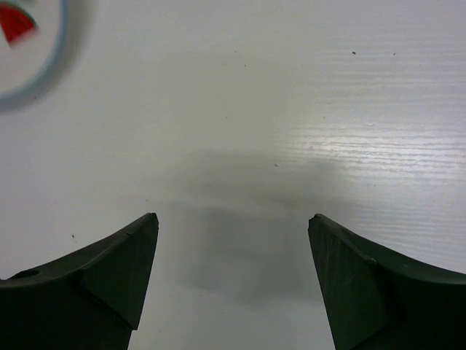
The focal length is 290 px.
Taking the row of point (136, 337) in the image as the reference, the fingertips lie above it.
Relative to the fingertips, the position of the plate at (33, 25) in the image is higher.
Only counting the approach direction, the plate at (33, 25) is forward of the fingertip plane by 207 mm.
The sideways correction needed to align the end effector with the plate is 190 mm to the left.
